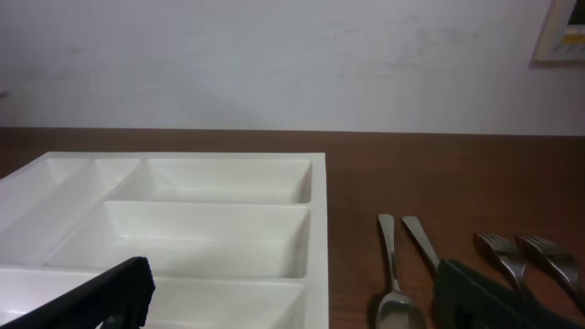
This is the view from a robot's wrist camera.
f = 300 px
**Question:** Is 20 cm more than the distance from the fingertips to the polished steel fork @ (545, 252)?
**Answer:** No

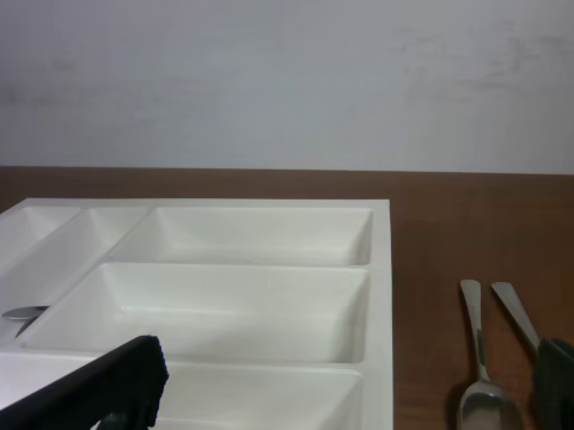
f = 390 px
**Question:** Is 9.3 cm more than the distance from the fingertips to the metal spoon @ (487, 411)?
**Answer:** No

